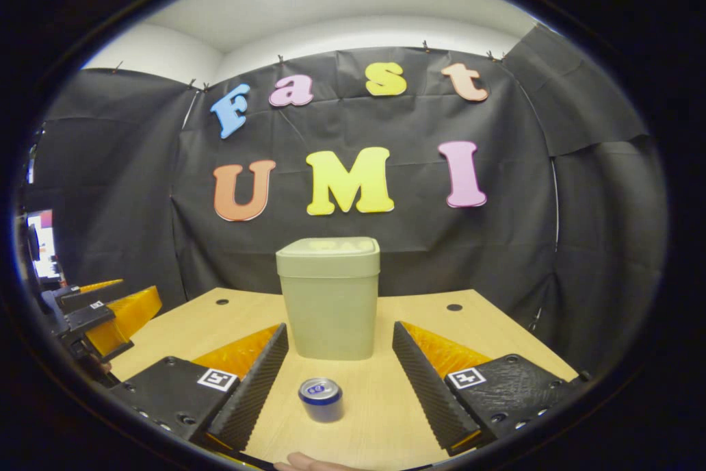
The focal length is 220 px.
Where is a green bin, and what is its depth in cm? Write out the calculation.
Position in the image: (328, 298)
Endpoints: (284, 298), (377, 298)
Apparent span = 377 - 284 = 93 px
True span ≈ 17.7 cm
Depth = focal length × true span / apparent span = 220 × 17.7 / 93 = 41.9 cm
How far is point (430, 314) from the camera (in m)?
0.607
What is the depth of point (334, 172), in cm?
85.9
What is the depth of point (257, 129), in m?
0.888
